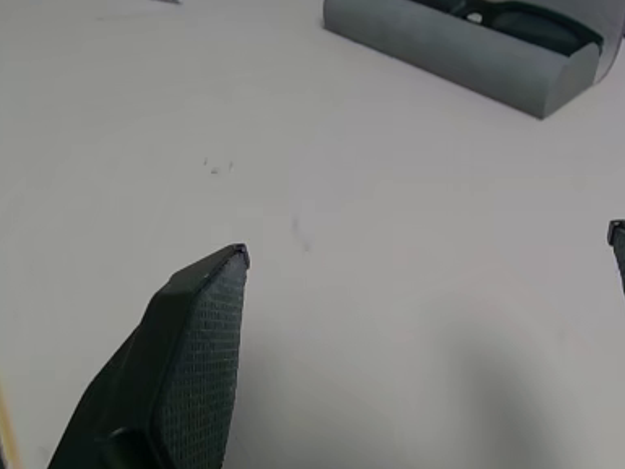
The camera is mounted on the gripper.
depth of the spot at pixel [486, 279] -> approximately 0.230m
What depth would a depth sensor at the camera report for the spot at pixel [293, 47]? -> approximately 0.377m
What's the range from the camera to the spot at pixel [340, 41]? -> approximately 0.384m
